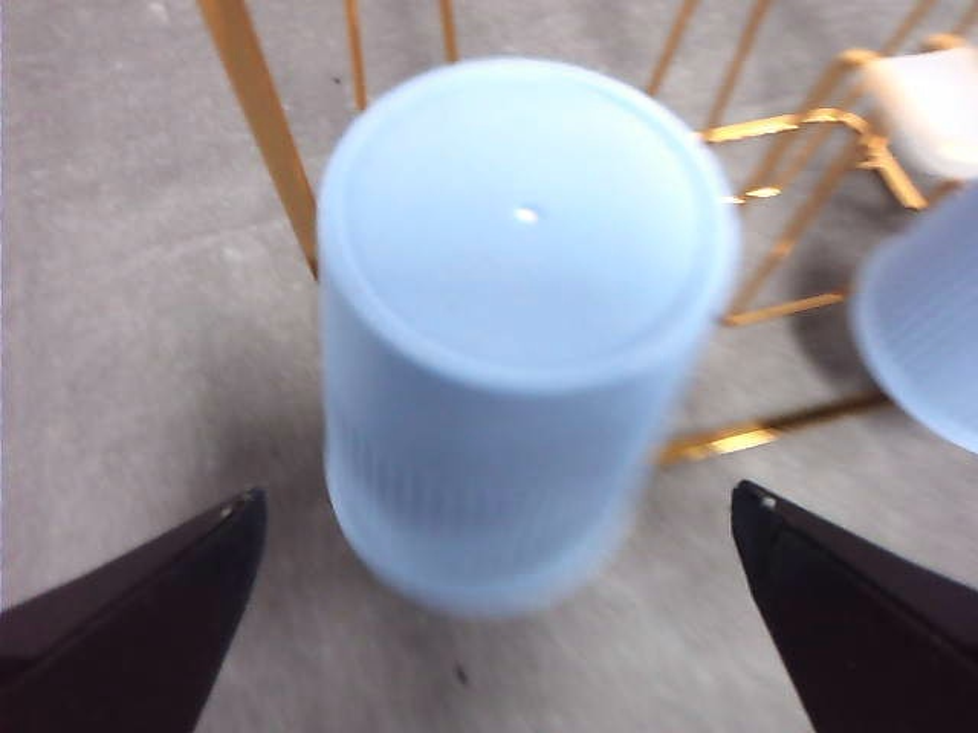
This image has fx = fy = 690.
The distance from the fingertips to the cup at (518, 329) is 51 mm.
